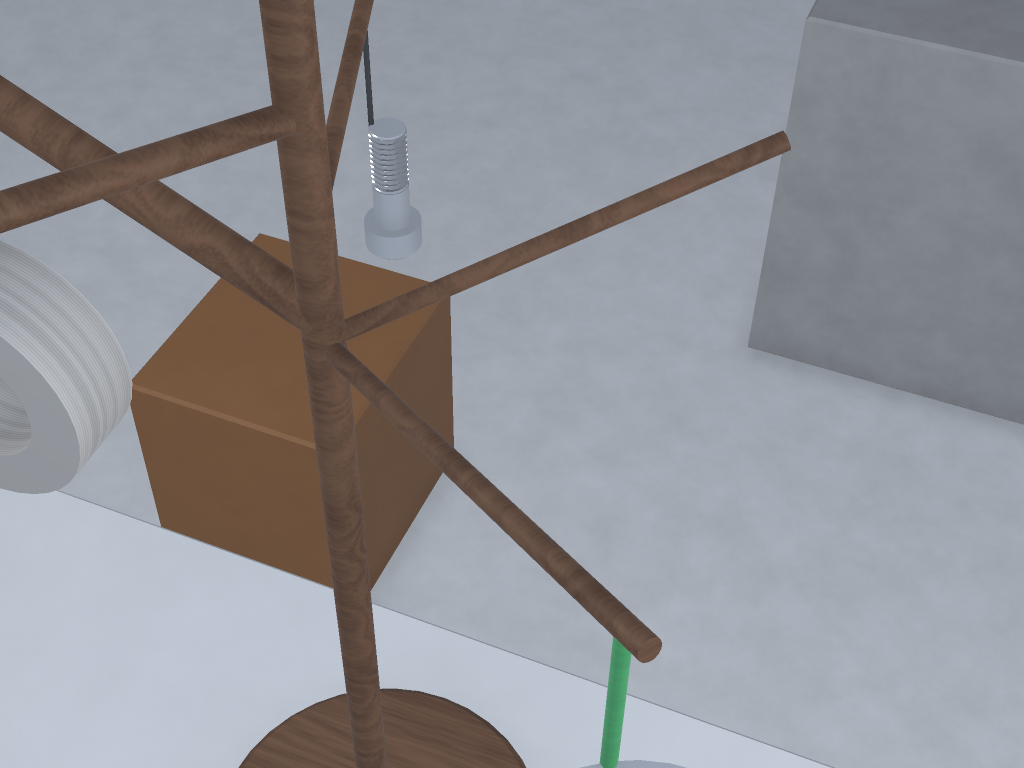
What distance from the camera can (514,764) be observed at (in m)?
0.576

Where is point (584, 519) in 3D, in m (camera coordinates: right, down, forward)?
(0.093, 0.174, 1.818)

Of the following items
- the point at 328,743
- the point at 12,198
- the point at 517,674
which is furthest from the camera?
the point at 517,674

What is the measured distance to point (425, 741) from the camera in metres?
0.583

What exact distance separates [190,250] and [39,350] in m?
0.098

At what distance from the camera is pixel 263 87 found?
251.4 centimetres

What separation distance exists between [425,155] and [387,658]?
182.0 centimetres

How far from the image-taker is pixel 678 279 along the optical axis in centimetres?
215.6

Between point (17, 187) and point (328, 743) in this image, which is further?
point (328, 743)

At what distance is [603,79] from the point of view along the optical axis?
254.5cm

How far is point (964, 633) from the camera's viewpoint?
1.699m

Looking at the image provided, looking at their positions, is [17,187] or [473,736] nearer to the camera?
[17,187]

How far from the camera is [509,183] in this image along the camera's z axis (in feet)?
7.620

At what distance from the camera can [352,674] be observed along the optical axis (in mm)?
473

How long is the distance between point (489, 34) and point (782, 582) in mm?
1326

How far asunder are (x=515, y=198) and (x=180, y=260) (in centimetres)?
53.9

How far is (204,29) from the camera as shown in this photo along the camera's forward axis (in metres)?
2.650

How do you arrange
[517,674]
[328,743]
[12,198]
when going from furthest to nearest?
[517,674] > [328,743] > [12,198]

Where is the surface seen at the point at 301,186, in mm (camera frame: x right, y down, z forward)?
(-49, -46, 331)

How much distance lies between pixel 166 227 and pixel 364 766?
239 millimetres

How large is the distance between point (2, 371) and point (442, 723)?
1.169ft

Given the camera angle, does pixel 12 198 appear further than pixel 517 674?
No

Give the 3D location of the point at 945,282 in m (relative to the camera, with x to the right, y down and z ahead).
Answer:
(0.562, -0.132, 1.839)
